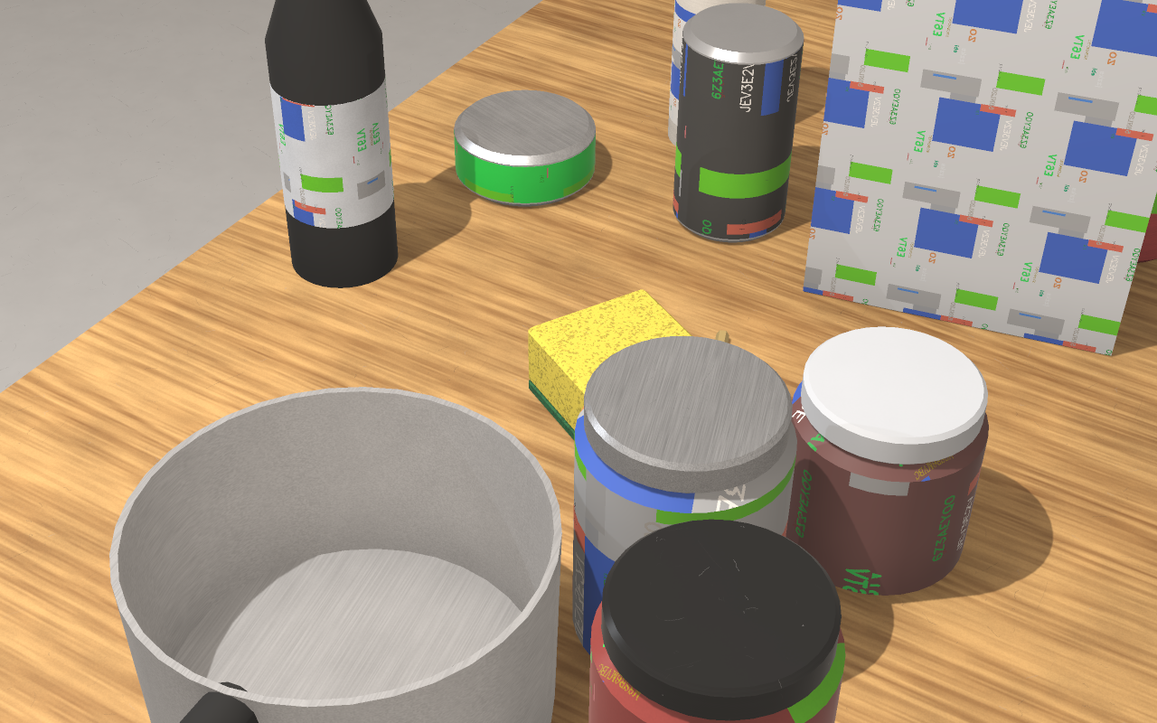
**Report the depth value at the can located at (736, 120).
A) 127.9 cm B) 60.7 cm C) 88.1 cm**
C) 88.1 cm

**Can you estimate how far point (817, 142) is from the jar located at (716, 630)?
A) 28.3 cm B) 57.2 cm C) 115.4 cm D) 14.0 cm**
B) 57.2 cm

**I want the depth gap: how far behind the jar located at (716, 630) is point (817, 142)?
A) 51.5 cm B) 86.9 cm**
A) 51.5 cm

